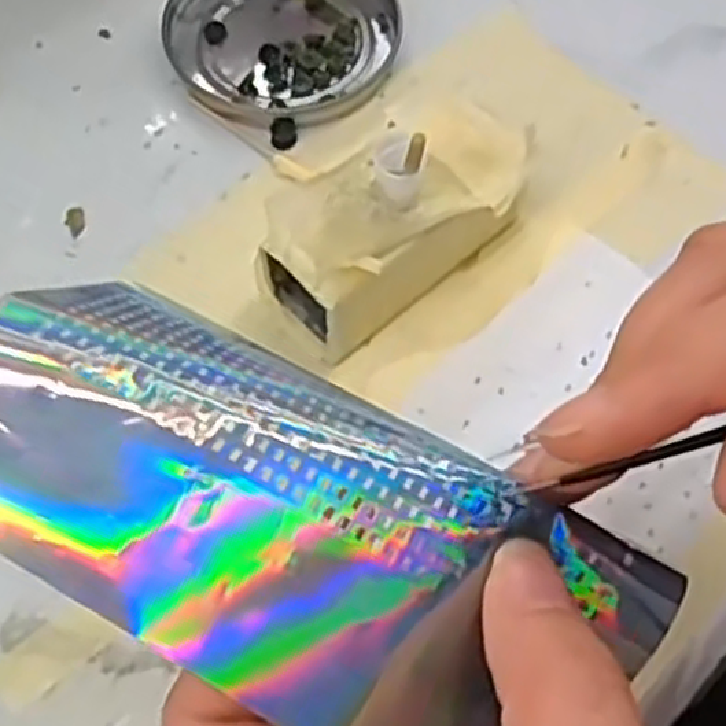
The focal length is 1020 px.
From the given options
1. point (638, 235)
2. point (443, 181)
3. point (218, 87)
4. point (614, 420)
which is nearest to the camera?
point (614, 420)

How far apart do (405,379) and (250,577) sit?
0.144 metres

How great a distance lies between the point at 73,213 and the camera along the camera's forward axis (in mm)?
327

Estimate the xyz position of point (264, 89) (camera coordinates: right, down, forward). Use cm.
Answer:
(-3.3, -9.2, 35.2)

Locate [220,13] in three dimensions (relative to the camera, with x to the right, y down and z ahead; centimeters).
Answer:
(-5.0, -12.3, 36.6)

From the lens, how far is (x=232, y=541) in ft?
0.520

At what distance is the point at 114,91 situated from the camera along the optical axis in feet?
1.148

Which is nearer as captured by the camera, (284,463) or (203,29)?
(284,463)

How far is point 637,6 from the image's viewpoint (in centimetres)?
36.8

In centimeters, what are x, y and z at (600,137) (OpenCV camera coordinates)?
(7.8, -7.4, 33.5)

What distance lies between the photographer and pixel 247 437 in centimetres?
16.4

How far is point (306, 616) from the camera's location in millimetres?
158

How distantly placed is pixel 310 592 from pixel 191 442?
0.098 ft

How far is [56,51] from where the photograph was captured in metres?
0.362

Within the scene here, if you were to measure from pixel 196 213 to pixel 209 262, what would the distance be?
0.80 inches

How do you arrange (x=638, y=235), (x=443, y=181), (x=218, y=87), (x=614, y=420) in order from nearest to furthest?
(x=614, y=420) → (x=443, y=181) → (x=638, y=235) → (x=218, y=87)

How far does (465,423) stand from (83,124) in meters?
0.165

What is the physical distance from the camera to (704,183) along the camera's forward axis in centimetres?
32.8

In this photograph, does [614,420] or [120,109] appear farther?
[120,109]

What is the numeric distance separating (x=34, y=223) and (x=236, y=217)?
63mm

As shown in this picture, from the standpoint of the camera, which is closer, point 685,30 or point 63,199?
point 63,199

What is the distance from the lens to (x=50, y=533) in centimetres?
15.1

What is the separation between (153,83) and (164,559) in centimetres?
23.3
